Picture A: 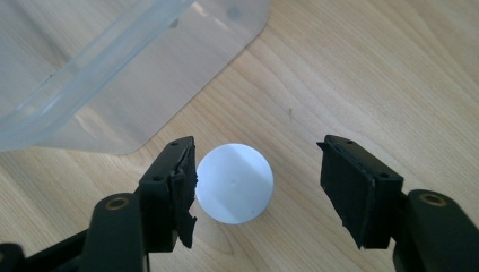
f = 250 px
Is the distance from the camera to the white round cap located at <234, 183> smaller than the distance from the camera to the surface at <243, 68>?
Yes
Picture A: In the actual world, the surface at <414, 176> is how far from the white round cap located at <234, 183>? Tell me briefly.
Around 138 millimetres.
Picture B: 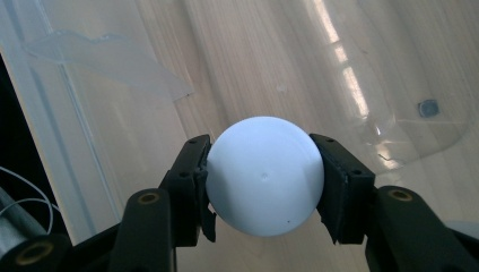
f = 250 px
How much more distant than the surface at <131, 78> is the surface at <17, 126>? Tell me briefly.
65 millimetres.
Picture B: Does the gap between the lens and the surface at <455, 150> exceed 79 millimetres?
Yes
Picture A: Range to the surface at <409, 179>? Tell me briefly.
Roughly 174 millimetres from the viewpoint.
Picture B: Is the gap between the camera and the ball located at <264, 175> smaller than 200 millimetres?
Yes
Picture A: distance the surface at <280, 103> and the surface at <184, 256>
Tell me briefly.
128 millimetres
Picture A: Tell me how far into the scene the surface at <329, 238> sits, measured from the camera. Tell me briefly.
I'd estimate 168 millimetres.
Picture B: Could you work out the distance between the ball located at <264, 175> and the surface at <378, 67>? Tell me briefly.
About 119 millimetres, straight-line.
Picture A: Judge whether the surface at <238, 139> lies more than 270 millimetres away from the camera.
No
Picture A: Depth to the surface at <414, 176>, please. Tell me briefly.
The depth is 174 millimetres.
